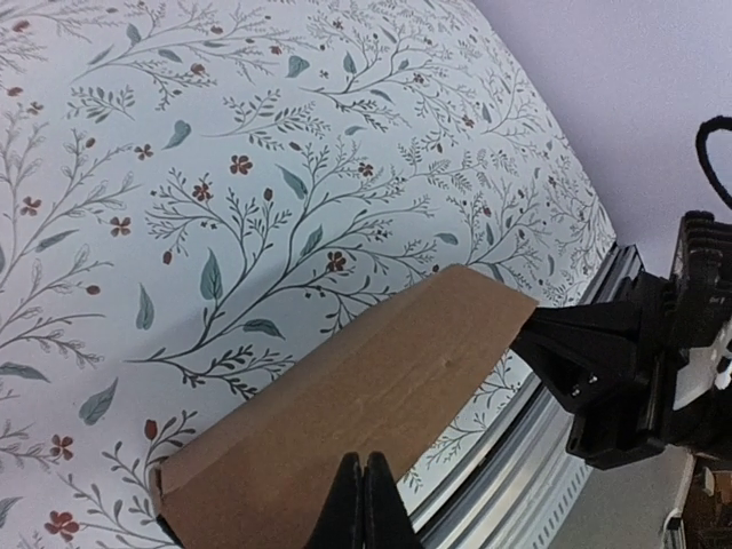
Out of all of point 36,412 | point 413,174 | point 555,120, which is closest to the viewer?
point 36,412

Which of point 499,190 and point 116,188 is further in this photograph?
point 499,190

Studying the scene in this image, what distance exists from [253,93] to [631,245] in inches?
26.53

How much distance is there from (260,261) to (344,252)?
0.209 ft

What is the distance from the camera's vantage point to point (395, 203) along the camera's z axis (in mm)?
319

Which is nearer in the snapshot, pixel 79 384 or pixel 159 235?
pixel 79 384

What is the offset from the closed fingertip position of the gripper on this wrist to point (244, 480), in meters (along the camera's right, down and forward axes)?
(-0.044, 0.026, 0.032)

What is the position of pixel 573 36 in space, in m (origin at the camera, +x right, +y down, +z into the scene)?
(0.361, -0.398, 0.518)

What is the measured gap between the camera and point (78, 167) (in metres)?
0.196

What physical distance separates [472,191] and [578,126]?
38.2 cm

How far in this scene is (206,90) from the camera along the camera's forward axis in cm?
25.8

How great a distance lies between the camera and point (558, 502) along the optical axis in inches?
12.61

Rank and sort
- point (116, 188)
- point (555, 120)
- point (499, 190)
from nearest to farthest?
point (116, 188) → point (499, 190) → point (555, 120)

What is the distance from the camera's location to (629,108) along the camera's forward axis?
1.657 feet

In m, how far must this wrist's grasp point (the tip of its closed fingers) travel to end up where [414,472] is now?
0.192

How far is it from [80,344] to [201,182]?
12.8cm

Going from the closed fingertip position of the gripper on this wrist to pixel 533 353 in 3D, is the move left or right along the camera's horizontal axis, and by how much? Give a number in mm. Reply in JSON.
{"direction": "right", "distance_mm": 94}

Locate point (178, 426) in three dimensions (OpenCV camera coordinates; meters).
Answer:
(-0.103, 0.088, 0.190)

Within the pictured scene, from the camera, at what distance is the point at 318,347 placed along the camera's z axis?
0.241 meters

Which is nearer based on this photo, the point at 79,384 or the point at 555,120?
the point at 79,384

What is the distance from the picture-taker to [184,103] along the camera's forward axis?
0.246 meters

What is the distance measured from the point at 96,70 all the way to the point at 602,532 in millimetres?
706

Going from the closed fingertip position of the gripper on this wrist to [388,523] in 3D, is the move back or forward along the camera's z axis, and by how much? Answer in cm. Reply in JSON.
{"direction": "back", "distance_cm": 3.1}

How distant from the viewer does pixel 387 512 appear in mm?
65

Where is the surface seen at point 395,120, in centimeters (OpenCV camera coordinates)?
(3.1, -14.0, 35.0)

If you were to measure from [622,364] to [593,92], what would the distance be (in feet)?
1.922

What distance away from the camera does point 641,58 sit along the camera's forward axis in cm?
45.4
